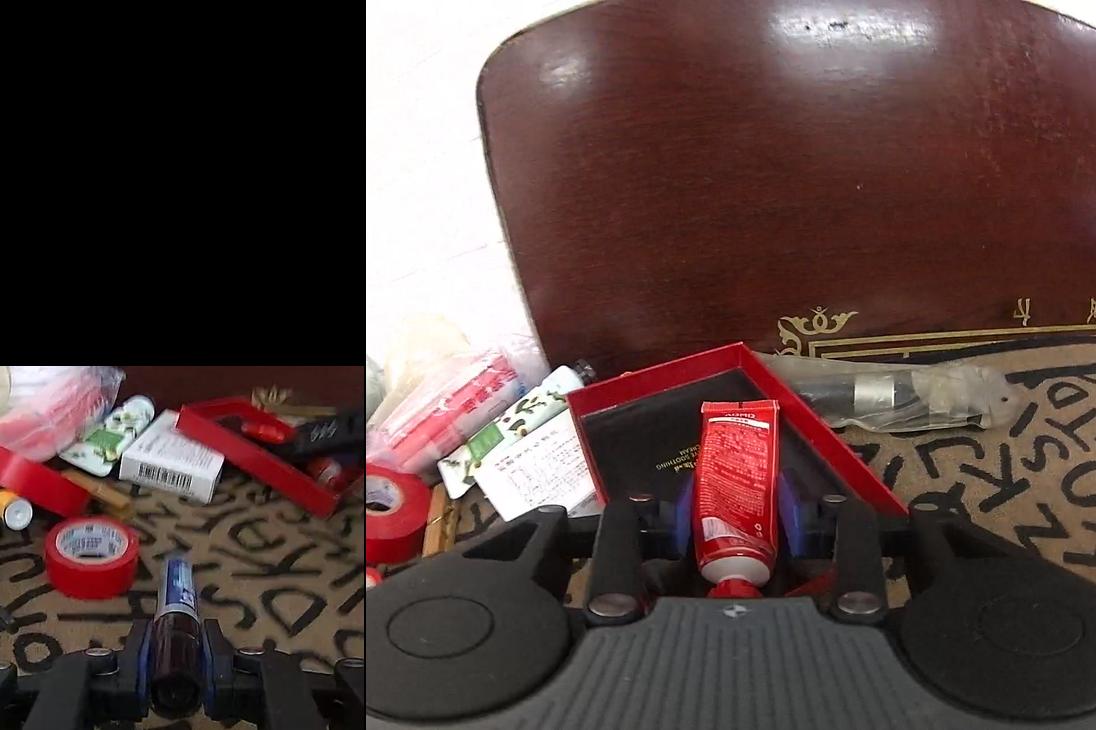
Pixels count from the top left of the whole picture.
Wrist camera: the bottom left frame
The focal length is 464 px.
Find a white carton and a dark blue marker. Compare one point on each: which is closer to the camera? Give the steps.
White carton: pixel (172, 464), depth ≈ 32.2 cm
Dark blue marker: pixel (175, 611), depth ≈ 13.1 cm
Depths: 13.1 < 32.2
Closer: dark blue marker
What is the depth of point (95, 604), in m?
0.21
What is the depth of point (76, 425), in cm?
31.2
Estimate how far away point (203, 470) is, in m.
0.32
